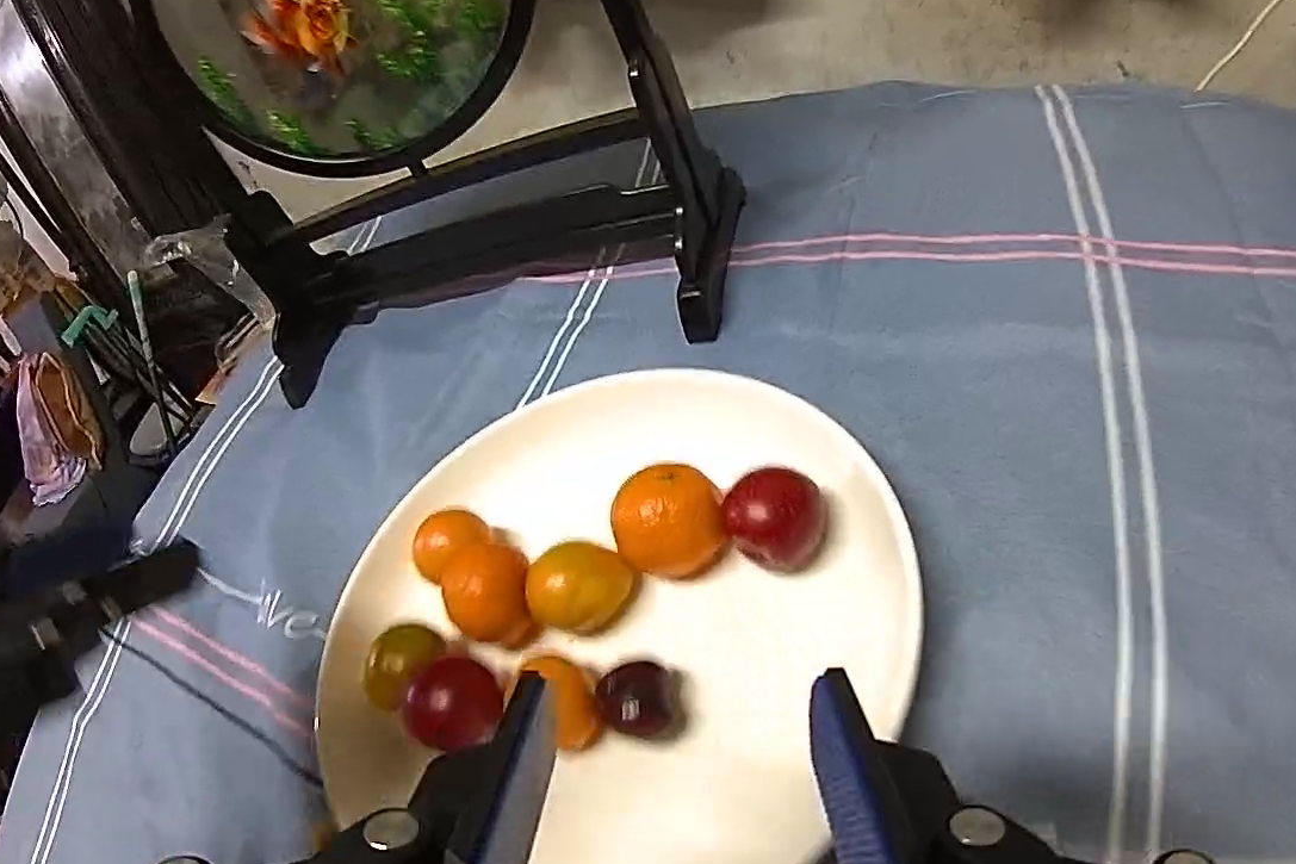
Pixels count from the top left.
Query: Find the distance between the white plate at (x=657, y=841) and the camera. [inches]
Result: 9.4 in
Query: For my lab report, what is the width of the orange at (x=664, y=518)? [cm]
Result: 4.3 cm
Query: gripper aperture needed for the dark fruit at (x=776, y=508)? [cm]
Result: 3.8 cm
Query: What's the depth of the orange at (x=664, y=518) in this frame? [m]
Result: 0.279 m
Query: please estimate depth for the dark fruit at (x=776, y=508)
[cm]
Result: 26.6 cm
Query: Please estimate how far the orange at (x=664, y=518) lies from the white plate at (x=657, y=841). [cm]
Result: 12.0 cm
